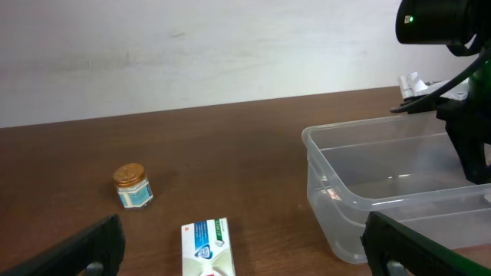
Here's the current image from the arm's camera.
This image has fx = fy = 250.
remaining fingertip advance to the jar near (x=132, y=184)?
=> 18.8 cm.
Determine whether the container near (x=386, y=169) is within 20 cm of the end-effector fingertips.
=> No.
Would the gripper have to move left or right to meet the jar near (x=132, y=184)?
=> Left.
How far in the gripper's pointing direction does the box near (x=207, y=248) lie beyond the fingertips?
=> 10.4 cm.
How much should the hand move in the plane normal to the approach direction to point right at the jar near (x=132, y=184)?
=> Left: 14.6 cm, down: 12.0 cm.
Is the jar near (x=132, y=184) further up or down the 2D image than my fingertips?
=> Up.
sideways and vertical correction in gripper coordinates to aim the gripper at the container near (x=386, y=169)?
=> Right: 19.6 cm, down: 12.0 cm.
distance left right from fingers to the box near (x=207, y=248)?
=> Left: 3.9 cm.
